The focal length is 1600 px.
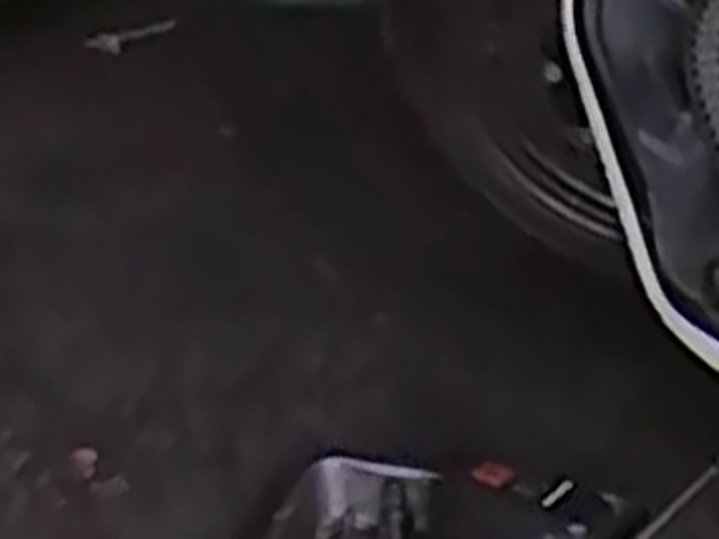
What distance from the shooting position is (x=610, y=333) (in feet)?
4.180

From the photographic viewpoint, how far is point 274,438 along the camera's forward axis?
3.711 feet

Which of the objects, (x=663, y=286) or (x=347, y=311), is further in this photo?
(x=347, y=311)

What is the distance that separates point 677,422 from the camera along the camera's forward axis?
1212 mm

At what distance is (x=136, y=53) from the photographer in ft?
5.789

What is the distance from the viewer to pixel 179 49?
1756 millimetres

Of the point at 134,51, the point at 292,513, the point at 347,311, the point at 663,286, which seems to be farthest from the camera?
the point at 134,51

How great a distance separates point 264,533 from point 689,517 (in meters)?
0.302

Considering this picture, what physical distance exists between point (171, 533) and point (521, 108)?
0.454m

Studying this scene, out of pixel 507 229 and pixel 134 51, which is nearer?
pixel 507 229

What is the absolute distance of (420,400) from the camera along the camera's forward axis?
1.291 metres

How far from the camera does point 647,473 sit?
1195 mm

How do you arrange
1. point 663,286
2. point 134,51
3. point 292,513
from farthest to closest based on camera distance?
point 134,51, point 292,513, point 663,286

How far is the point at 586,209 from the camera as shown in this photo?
1316 millimetres

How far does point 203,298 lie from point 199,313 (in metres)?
0.022

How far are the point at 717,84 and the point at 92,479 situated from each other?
51.3 centimetres

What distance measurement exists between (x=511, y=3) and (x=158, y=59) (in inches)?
23.14

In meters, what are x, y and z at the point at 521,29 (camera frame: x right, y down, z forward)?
(0.126, -0.187, 1.270)

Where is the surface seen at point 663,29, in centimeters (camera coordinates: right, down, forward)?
(18.5, -14.6, 99.3)

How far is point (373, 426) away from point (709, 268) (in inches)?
15.83

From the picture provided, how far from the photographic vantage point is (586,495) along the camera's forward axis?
1031 millimetres

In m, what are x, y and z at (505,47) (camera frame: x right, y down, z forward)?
(0.114, -0.174, 1.276)
